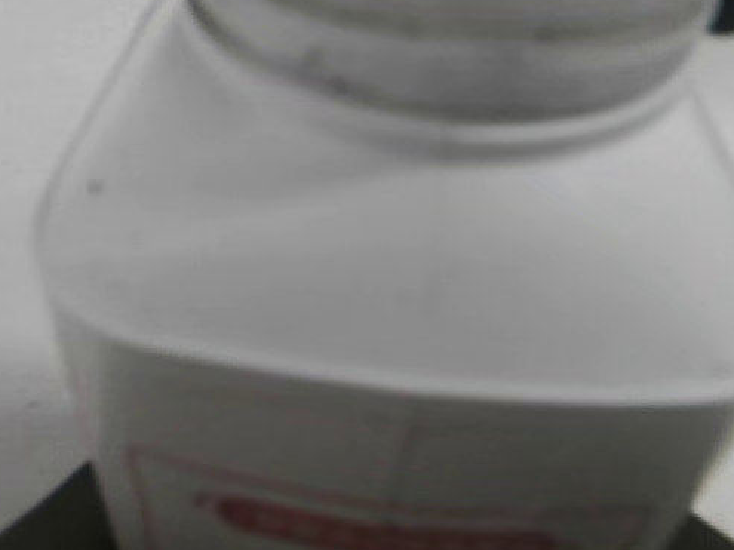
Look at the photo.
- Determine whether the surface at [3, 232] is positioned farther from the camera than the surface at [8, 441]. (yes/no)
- yes
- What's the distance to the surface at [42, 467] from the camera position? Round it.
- 5in
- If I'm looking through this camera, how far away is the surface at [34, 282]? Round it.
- 6in
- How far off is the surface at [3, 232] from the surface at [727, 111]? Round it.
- 9in
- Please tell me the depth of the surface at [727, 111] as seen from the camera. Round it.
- 10in
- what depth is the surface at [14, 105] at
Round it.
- 8in
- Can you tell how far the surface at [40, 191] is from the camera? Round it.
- 7in
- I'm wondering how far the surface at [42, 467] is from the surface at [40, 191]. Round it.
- 3in
